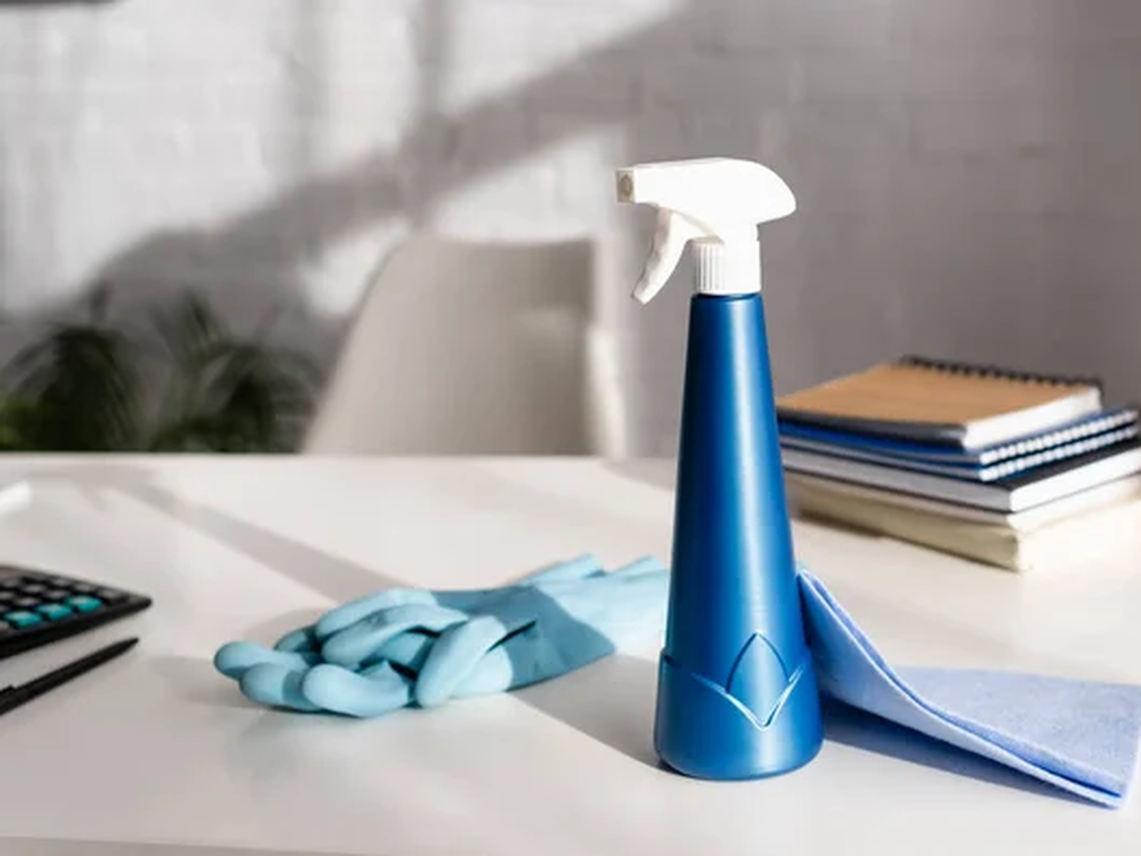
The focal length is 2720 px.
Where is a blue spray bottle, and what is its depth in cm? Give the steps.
Pixel: (725, 492)
Endpoints: (708, 160), (743, 777)
Size in the image = √((743 − 708)² + (777 − 160)²) = 618 px
Physical size ≈ 27.4 cm
Depth = focal length × physical size ÷ size in the image = 2720 × 27.4 ÷ 618 = 120.6 cm
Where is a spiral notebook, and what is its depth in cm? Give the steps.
Pixel: (945, 404)
Endpoints: (777, 404), (1101, 399)
Size in the image = √((1101 − 777)² + (404 − 399)²) = 324 px
Physical size ≈ 19.0 cm
Depth = focal length × physical size ÷ size in the image = 2720 × 19.0 ÷ 324 = 159.5 cm
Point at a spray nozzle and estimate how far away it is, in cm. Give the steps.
Pixel: (706, 218)
Endpoints: (622, 201), (794, 210)
Size in the image = √((794 − 622)² + (210 − 201)²) = 172 px
Physical size ≈ 7.5 cm
Depth = focal length × physical size ÷ size in the image = 2720 × 7.5 ÷ 172 = 118.6 cm
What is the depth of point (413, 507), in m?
1.678
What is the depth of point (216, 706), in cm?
132.3
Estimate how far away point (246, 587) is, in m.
1.507
